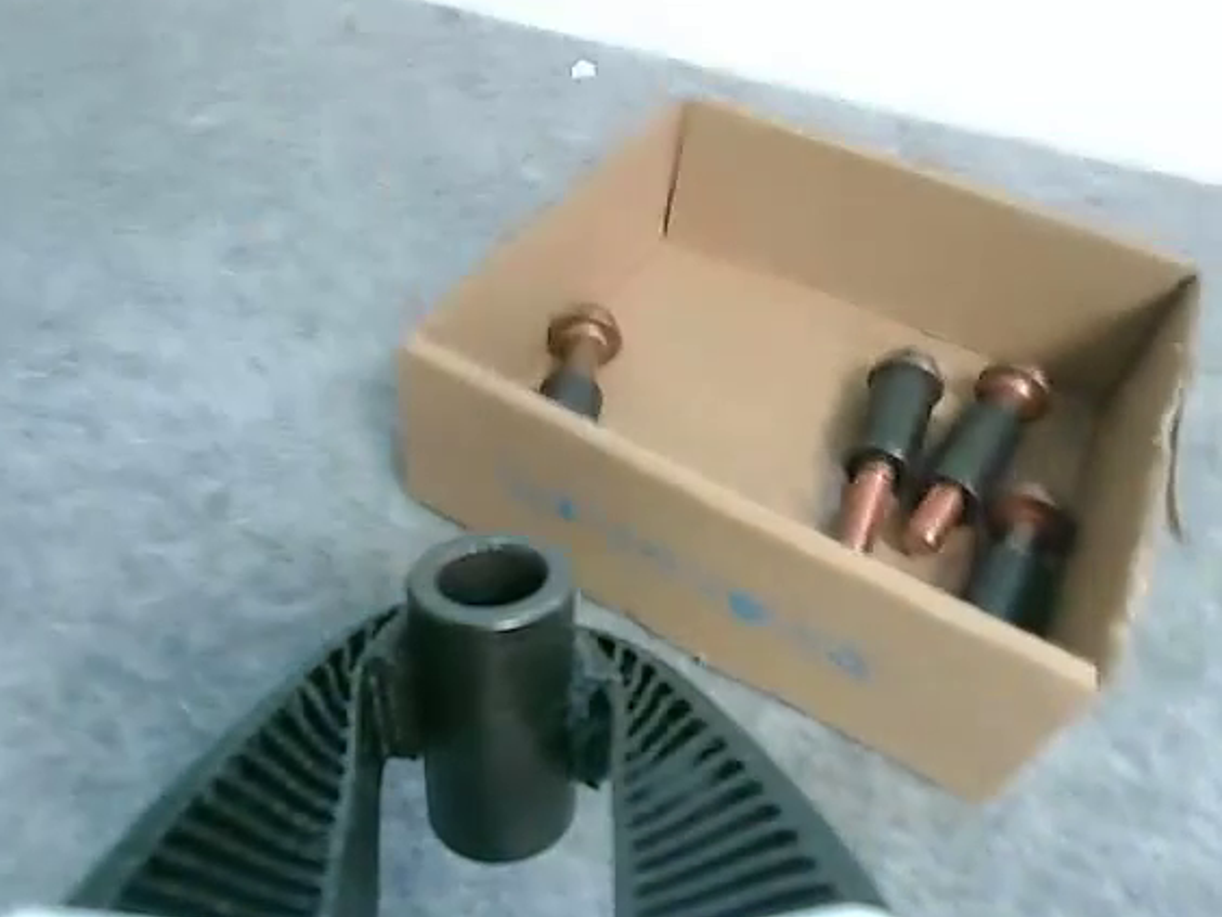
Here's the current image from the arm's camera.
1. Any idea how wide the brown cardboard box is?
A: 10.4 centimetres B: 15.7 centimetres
B: 15.7 centimetres
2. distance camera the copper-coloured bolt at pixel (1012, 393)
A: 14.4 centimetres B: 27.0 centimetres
B: 27.0 centimetres
